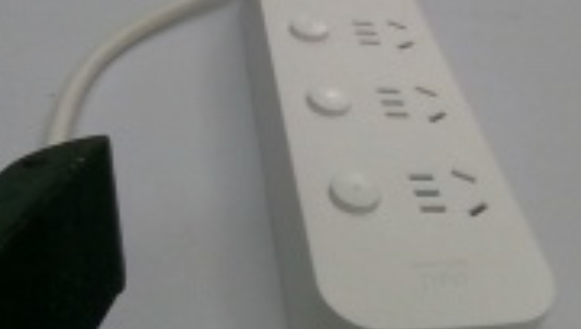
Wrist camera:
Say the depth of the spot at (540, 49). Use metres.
0.336
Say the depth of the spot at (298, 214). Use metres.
0.197
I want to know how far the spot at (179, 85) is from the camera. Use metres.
0.274
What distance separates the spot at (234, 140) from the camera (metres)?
0.256
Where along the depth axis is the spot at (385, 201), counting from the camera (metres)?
0.201
